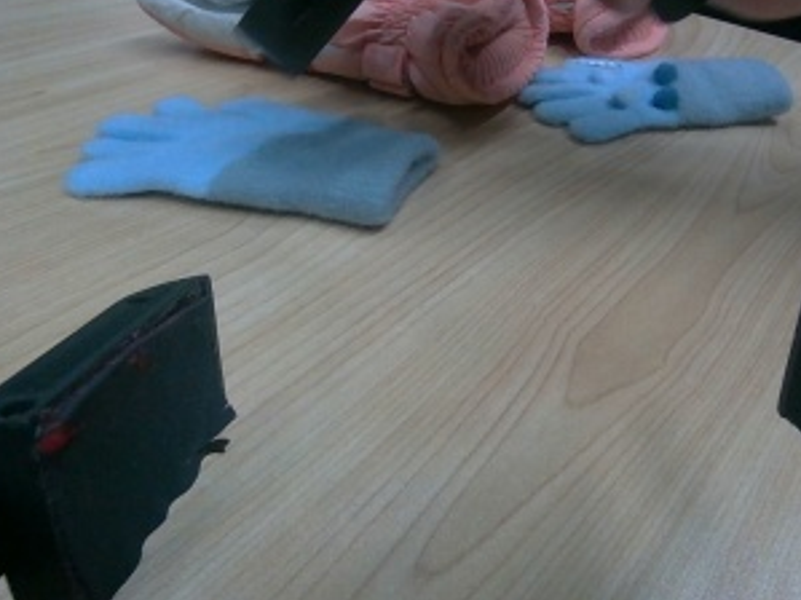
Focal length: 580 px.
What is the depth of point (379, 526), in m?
0.127
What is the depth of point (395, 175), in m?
0.211
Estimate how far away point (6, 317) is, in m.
0.166
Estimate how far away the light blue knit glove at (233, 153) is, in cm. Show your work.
Real size ≈ 13.7 cm
Edge pixels: (91, 139), (426, 174)
Size in the image = √((426 − 91)² + (174 − 139)²) = 337 px
Depth = focal length × real size ÷ size in the image = 580 × 13.7 ÷ 337 = 23.6 cm
